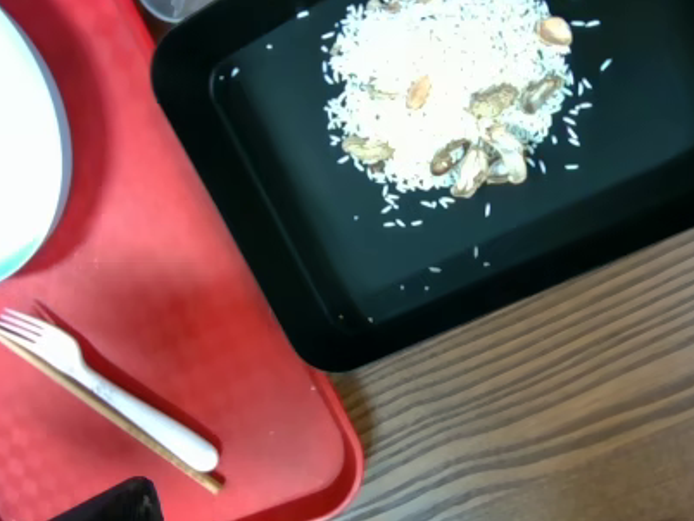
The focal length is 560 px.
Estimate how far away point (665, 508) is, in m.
0.34
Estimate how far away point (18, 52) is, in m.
0.30
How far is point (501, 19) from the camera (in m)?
0.27
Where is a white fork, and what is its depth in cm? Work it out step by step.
Position in the image: (40, 337)
Edges: (3, 312), (217, 461)
Apparent size = √((217 - 3)² + (461 - 312)²) = 261 px
True size ≈ 16.5 cm
Distance = focal length · true size / apparent size = 560 · 16.5 / 261 = 35.4 cm
